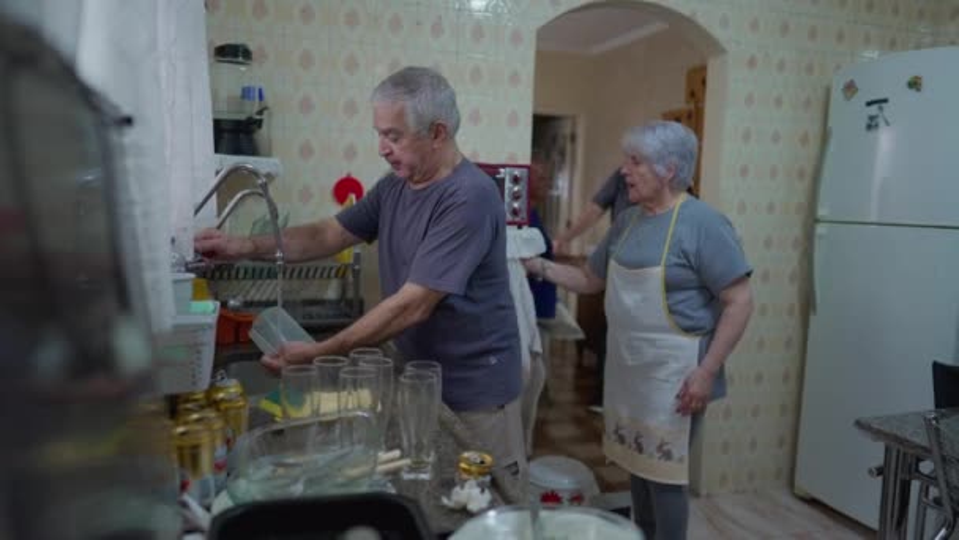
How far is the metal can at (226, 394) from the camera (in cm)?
94.8
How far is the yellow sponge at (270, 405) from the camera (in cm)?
116.7
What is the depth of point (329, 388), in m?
1.042
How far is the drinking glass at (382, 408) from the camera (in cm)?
103.8
